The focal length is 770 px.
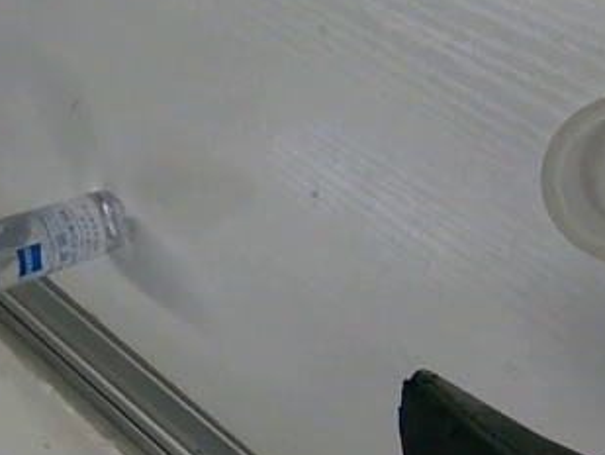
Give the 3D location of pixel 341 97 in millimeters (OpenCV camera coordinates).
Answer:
(14, -48, 296)

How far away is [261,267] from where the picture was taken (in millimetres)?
338

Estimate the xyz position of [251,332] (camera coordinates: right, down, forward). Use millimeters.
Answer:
(-24, 48, 351)

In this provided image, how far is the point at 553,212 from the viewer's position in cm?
24.9

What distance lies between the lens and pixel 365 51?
286 millimetres

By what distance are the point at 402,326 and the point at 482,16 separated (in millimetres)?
116

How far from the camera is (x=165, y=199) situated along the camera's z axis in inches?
14.26

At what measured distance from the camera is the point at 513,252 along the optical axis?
10.68 inches

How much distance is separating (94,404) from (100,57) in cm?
20.2

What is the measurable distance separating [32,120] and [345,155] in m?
0.196

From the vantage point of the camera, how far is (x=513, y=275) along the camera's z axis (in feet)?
0.896

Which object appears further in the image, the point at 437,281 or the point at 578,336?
the point at 437,281

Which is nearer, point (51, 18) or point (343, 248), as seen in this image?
point (343, 248)

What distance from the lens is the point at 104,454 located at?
43.3 cm

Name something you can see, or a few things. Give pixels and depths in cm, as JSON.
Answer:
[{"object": "blue-capped bottle", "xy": [2, 250], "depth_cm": 32.6}, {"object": "metal rail", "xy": [149, 410], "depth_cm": 41.3}]

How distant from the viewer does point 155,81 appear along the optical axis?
347mm

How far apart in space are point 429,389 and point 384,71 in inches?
6.76

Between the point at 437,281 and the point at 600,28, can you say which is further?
the point at 437,281
